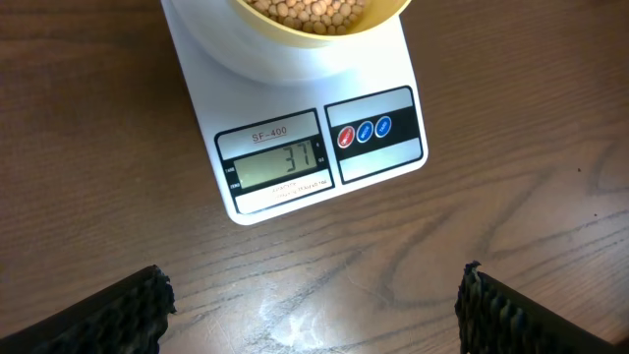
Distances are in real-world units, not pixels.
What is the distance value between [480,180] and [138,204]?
0.863 ft

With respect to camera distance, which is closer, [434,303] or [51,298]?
[51,298]

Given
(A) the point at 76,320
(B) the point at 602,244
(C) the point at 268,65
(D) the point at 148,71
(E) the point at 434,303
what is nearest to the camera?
(A) the point at 76,320

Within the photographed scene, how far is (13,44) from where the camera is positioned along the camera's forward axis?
0.186 metres

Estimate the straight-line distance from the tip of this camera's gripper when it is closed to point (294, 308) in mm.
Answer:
149

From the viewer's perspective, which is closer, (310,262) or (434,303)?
(310,262)

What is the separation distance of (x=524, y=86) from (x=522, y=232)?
0.131 meters

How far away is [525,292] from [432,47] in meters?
0.231

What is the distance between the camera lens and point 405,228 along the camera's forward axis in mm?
253

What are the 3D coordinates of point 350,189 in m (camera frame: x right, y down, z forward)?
(0.023, 0.008, 0.225)

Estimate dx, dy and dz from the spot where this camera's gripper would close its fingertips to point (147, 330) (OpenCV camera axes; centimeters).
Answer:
(-4.7, 1.0, -0.6)

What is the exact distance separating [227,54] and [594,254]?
1.217 feet

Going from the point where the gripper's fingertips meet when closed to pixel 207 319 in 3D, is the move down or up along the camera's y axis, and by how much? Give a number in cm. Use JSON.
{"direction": "down", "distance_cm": 6.2}

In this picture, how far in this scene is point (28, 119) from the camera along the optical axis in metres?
0.188

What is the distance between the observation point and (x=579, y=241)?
0.300 meters

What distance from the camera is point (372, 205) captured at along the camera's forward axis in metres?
0.246

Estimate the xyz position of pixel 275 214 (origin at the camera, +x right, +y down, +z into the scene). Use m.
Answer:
(-0.028, 0.025, 0.212)

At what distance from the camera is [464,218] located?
267 mm

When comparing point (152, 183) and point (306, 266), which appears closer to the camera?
point (152, 183)

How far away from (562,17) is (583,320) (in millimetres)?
286

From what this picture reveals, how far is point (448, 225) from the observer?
0.864 feet

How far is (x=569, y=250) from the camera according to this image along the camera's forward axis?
0.297 meters

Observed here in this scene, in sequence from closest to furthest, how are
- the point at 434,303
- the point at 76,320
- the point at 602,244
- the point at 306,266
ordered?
the point at 76,320 < the point at 306,266 < the point at 434,303 < the point at 602,244

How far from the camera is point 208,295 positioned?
0.215 meters

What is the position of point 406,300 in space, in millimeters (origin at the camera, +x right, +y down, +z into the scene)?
(71, 98, 254)

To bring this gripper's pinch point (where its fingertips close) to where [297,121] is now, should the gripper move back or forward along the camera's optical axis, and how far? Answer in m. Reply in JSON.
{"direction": "forward", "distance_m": 0.113}

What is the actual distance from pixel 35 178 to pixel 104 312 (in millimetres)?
172
